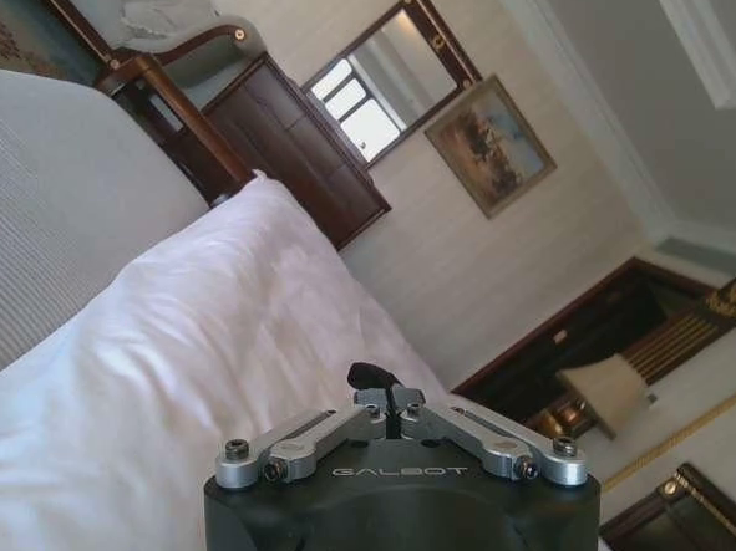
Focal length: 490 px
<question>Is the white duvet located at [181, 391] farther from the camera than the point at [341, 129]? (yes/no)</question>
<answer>No.</answer>
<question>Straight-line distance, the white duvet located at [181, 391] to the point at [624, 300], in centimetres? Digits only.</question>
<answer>394</answer>
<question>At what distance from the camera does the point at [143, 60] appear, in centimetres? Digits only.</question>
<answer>140</answer>
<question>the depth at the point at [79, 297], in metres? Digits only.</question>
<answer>0.62</answer>
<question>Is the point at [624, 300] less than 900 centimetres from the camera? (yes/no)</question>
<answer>Yes.</answer>
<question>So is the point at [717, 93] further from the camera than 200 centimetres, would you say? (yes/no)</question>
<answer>Yes.</answer>
